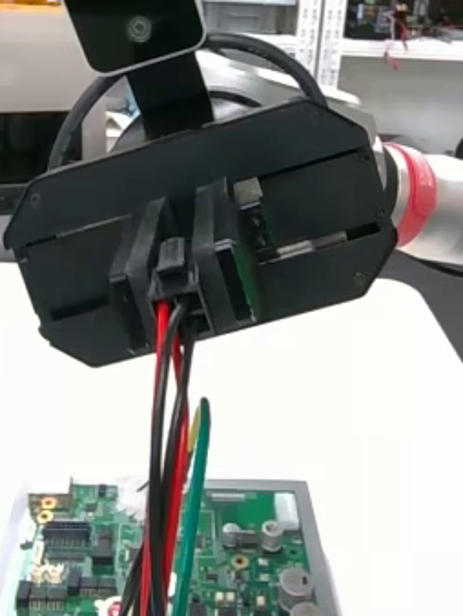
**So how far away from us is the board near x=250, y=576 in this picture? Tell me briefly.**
0.441 m.

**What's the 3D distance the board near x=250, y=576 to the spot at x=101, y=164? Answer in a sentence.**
It comes to 0.303 m.

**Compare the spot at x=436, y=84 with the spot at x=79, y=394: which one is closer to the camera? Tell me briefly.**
Going with the spot at x=79, y=394.

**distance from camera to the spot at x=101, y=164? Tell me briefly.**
About 0.218 m.

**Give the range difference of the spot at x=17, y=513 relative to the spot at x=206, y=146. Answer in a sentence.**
I'd say 0.254 m.

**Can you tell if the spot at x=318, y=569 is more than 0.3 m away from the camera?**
Yes

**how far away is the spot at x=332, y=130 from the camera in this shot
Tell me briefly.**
Depth: 0.213 m.

